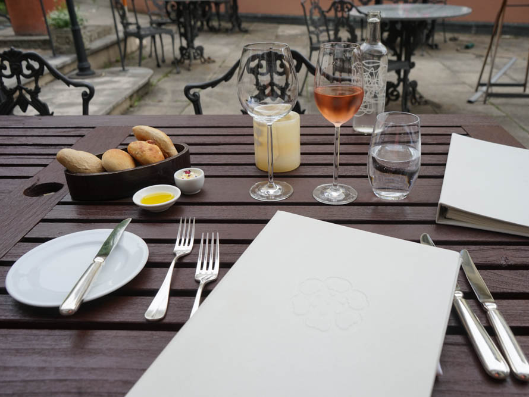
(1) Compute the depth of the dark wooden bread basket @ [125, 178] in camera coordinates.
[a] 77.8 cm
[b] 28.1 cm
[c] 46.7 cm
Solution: [a] 77.8 cm
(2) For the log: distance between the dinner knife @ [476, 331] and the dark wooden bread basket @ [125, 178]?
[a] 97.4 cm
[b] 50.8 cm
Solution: [b] 50.8 cm
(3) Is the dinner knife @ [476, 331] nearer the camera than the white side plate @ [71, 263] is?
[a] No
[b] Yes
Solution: [b] Yes
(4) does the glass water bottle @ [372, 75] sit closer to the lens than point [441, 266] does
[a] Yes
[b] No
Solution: [b] No
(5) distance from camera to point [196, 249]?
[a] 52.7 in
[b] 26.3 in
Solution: [b] 26.3 in
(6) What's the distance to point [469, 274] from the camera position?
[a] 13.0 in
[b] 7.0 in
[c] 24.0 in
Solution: [c] 24.0 in
